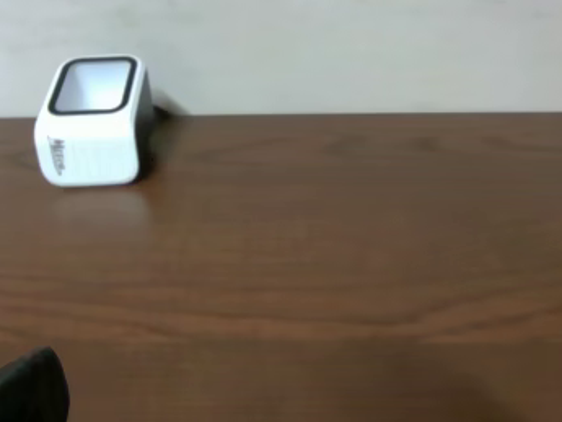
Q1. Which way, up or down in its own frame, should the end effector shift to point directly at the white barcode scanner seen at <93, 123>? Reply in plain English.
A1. In the tool frame, the vertical direction toward the white barcode scanner seen at <93, 123> is down.

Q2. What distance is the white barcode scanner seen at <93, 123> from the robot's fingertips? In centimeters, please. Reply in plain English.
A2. The white barcode scanner seen at <93, 123> lies roughly 42.2 centimeters from the fingertips.

